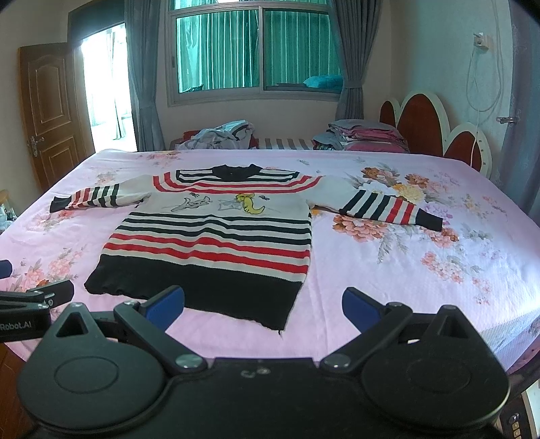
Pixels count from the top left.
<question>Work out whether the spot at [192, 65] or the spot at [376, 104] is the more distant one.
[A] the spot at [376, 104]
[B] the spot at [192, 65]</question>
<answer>[B] the spot at [192, 65]</answer>
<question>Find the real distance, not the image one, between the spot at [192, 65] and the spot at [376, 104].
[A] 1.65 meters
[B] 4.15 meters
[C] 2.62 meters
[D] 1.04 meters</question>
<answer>[C] 2.62 meters</answer>
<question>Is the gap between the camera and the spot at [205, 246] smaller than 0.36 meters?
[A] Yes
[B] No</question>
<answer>[B] No</answer>
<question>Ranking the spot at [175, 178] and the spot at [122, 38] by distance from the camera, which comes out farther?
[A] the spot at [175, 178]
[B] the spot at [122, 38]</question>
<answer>[B] the spot at [122, 38]</answer>
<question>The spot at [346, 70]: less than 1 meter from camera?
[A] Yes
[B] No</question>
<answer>[B] No</answer>
